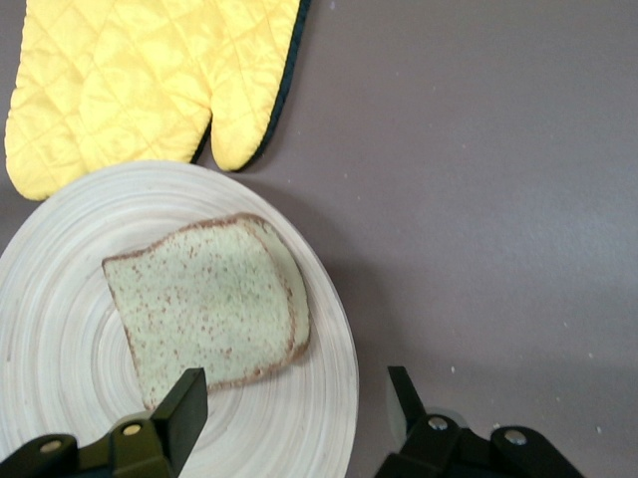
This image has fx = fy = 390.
Work out how far the plate at (61, 299) is from the camera's viewpoint. Measure in centimetres. Just the number.
29.9
Point (212, 35) to point (314, 371), how far? Measure in centimetres. Just the number.
25.9
How far does the camera sit from the bread at (198, 309)? Measure in centimetres. Just the number.
25.9
So how far away from us is point (314, 371) in this picture? Measure in centimetres. Just the number.
25.1
What is the direct line distance between the bread at (198, 309) and point (588, 260)? Measure in centimetres. Just the number.
25.3
Compared with point (212, 35), is point (546, 383) closer to the camera?
yes
Judging from the image, how far is point (126, 131) from the plate at (61, 299)? Measure in centimetres. Just the number.
14.0
